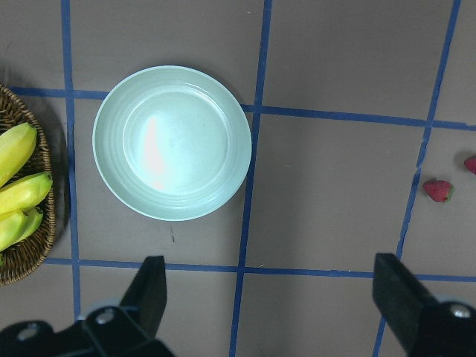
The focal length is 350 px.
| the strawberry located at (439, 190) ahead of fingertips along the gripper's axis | 326 millimetres |
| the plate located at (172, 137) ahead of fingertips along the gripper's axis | 307 millimetres |
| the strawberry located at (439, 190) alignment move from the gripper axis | right: 252 millimetres, down: 45 millimetres |
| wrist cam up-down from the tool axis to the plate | up: 29 millimetres |
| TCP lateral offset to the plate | left: 112 millimetres |
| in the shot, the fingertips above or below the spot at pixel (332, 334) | above |
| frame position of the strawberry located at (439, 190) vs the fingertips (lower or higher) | higher |
